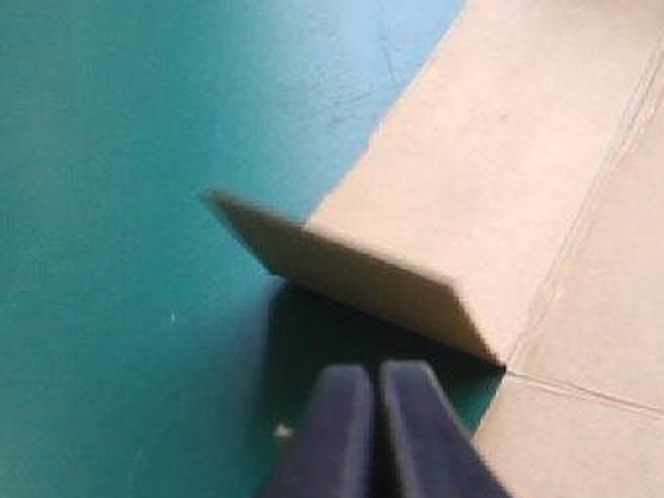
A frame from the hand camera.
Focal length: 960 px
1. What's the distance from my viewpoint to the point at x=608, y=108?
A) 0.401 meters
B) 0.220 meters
A) 0.401 meters
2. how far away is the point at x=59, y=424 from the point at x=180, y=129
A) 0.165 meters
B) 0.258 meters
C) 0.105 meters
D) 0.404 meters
A) 0.165 meters
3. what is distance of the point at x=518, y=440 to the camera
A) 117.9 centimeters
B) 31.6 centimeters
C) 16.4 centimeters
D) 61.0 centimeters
B) 31.6 centimeters
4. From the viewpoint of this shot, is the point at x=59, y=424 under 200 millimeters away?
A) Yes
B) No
B) No
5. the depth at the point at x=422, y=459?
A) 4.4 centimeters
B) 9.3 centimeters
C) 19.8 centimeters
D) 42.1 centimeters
B) 9.3 centimeters
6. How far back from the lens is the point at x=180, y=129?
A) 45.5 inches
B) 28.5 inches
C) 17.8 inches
C) 17.8 inches
